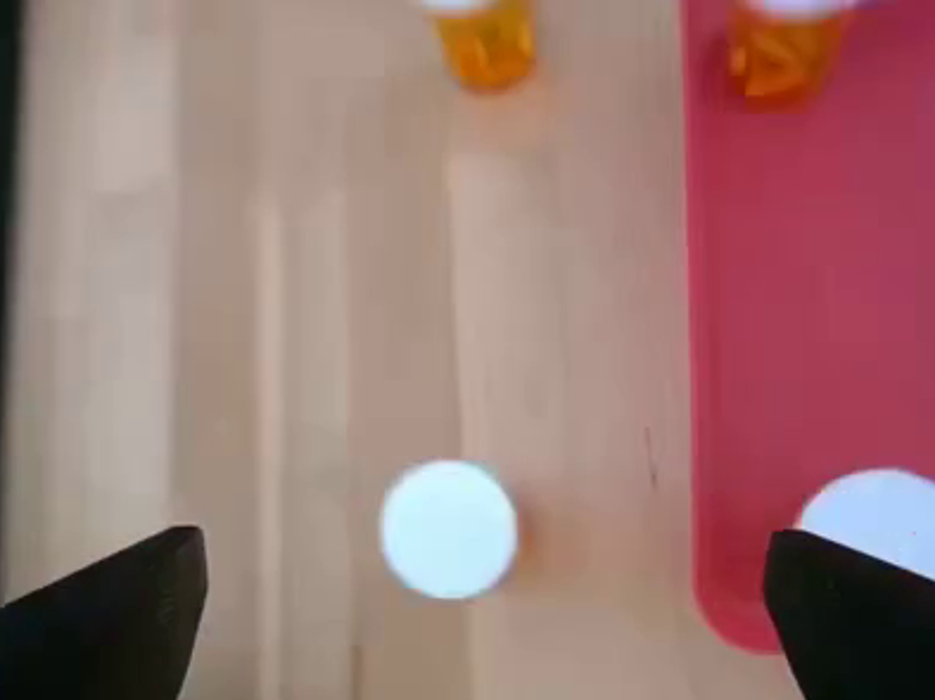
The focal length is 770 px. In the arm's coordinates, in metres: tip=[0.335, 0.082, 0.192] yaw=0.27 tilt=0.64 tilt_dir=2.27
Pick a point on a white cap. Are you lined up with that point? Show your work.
White cap: at (444, 513)
Spot straight below the gripper: (573, 592)
Error right in the image ≈ -0.035 m
Error up in the image ≈ 0.024 m
Image right, in the arm's axes = (cos(yaw), sin(yaw)) = (cos(0.27), sin(0.27)) = (0.964, 0.267)
Image up, in the arm's axes = (-sin(yaw), cos(yaw)) = (-0.267, 0.964)
Move = error right × image right + error up × image up = -0.035 × (0.964, 0.267) + 0.024 × (-0.267, 0.964) = (-0.040, 0.014) m
New position = tip + move = (0.335, 0.082) + (-0.040, 0.014) = (0.295, 0.096) m
Length of the move = √((-0.040)² + 0.014²) = 0.042 m
Lined up (within 0.02 m)? 0.042 ≥ 0.02, so no
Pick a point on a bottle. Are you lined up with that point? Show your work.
Bottle: at (509, 48)
Spot straight below the gripper: (573, 592)
Error right in the image ≈ -0.012 m
Error up in the image ≈ 0.221 m
Image right, in the arm's axes = (cos(yaw), sin(yaw)) = (cos(0.27), sin(0.27)) = (0.964, 0.267)
Image up, in the arm's axes = (-sin(yaw), cos(yaw)) = (-0.267, 0.964)
Move = error right × image right + error up × image up = -0.012 × (0.964, 0.267) + 0.221 × (-0.267, 0.964) = (-0.071, 0.210) m
New position = tip + move = (0.335, 0.082) + (-0.071, 0.210) = (0.264, 0.292) m
Length of the move = √((-0.071)² + 0.210²) = 0.222 m
Lined up (within 0.02 m)? 0.222 ≥ 0.02, so no
